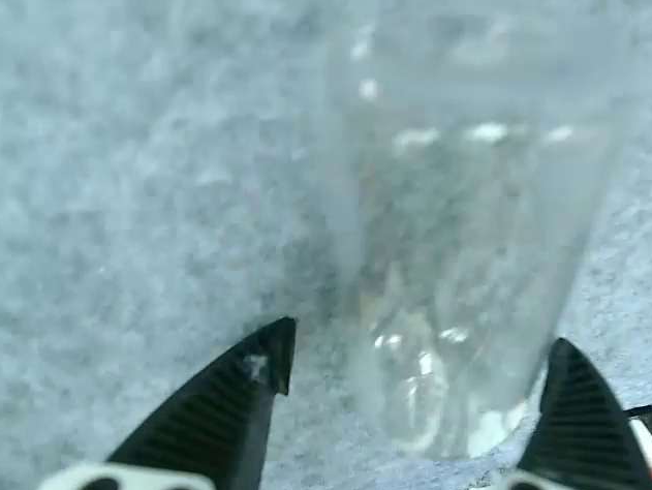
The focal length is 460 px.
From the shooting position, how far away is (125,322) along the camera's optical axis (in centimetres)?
10.9

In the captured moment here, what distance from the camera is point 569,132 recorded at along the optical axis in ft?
0.325

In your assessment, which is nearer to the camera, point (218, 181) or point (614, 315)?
point (218, 181)

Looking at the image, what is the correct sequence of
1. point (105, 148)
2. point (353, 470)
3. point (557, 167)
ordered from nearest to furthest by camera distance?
point (105, 148) → point (557, 167) → point (353, 470)

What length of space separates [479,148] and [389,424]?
113 millimetres

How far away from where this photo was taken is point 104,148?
8.0cm

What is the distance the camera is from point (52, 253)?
92 mm

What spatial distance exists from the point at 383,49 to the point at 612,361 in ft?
0.526

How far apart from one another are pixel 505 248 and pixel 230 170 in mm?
73

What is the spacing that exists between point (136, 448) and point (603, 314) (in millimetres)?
144

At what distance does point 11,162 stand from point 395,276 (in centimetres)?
8.3

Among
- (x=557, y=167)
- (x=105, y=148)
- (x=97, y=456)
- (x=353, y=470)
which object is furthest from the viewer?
(x=353, y=470)

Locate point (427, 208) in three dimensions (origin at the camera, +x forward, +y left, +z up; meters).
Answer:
(0.105, -0.023, 0.008)

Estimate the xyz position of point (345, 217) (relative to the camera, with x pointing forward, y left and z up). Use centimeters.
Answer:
(10.1, -0.4, 0.6)

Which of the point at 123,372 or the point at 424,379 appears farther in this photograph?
the point at 424,379

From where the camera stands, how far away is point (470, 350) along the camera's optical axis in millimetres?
138

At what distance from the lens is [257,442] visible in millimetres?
95

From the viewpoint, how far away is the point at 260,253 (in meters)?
0.103

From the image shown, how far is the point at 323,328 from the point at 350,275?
2.0 centimetres

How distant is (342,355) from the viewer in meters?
0.136

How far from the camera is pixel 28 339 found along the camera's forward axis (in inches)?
4.17

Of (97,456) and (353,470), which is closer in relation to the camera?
(97,456)

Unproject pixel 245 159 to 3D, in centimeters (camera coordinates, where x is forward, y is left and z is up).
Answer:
(8.7, 1.5, 1.6)
